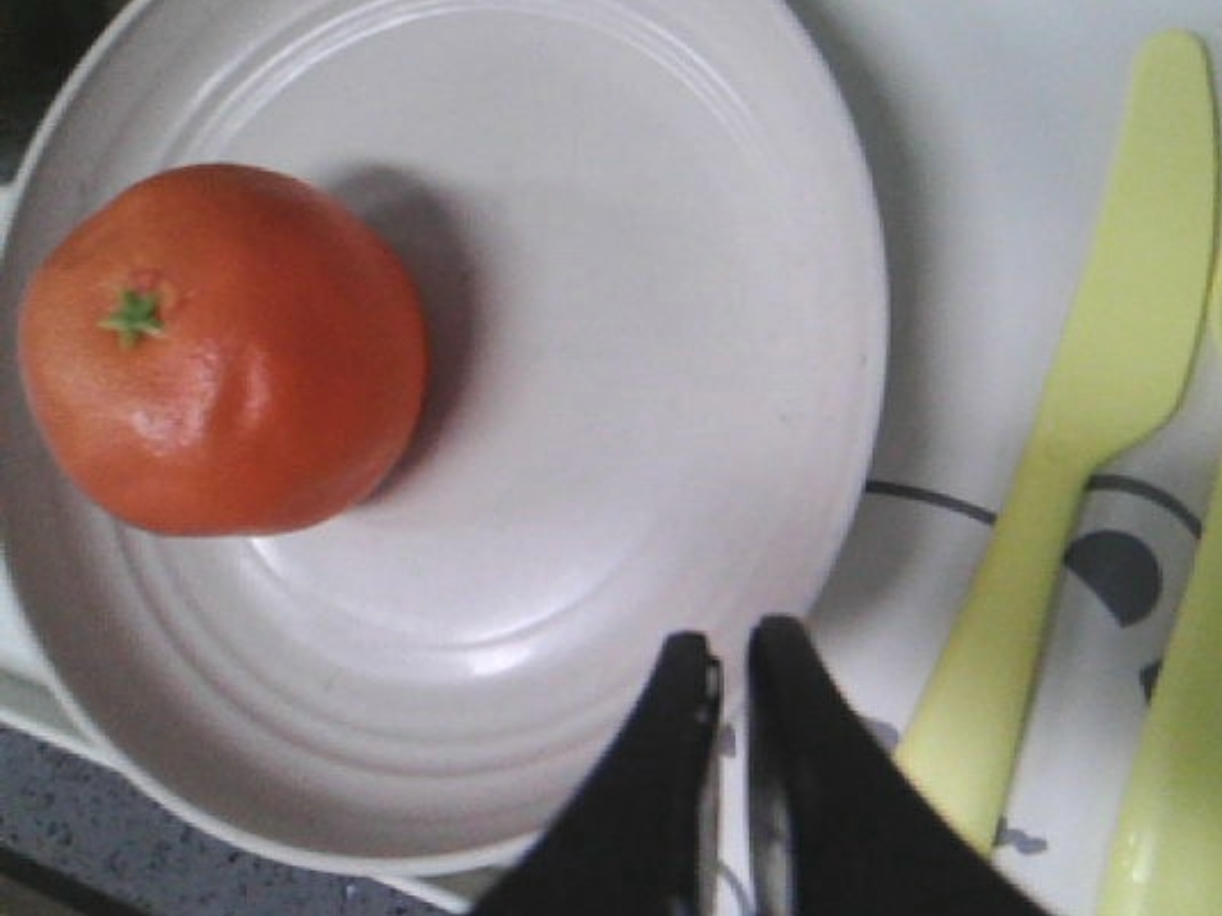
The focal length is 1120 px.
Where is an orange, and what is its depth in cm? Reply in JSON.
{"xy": [220, 350], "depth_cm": 18.6}
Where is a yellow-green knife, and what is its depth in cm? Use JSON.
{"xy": [1076, 432], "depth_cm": 20.0}
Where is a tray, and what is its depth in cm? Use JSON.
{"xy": [981, 21], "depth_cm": 21.7}
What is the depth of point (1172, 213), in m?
0.200
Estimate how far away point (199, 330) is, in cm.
18.6
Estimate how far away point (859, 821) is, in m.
0.077
